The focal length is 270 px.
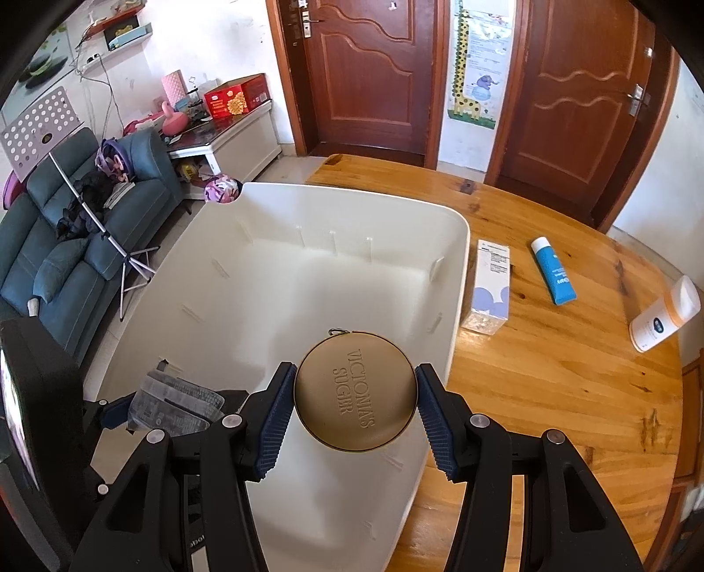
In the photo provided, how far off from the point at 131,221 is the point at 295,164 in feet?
3.443

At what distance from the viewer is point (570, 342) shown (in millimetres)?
215

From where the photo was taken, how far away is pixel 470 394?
206 millimetres

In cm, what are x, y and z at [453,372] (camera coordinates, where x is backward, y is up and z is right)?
(-21.7, -6.2, 8.4)

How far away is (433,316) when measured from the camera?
0.225 m

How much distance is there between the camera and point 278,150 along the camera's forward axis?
5.100ft

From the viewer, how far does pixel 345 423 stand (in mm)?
100

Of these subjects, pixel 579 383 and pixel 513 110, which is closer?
pixel 579 383

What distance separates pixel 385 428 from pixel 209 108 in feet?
6.048

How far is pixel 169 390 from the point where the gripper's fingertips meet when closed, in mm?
130

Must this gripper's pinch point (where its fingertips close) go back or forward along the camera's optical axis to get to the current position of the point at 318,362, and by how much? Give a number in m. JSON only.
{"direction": "back", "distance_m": 0.019}

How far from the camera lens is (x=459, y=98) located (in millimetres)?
966

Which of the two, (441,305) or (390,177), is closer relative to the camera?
(441,305)

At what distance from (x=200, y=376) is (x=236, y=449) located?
0.203 m

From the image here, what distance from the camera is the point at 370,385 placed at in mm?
106

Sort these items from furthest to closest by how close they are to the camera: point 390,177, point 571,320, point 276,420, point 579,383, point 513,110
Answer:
point 513,110, point 390,177, point 571,320, point 579,383, point 276,420

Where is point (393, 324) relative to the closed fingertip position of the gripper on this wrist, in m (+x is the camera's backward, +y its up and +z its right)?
(-0.113, 0.014, 0.032)

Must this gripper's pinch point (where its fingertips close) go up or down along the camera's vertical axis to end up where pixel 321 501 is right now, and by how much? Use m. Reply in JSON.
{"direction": "down", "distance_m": 0.122}

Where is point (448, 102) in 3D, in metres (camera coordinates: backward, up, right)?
(-1.007, 0.971, 0.449)

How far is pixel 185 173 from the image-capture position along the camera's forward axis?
4.425 ft

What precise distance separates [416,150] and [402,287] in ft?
5.226

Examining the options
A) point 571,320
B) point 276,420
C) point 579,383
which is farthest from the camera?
point 571,320

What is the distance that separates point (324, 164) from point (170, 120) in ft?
5.194

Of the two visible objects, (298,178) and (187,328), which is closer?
(187,328)

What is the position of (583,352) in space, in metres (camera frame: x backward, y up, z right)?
(-0.208, -0.055, 0.240)

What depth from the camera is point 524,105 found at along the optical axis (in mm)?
945

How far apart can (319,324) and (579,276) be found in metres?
0.319
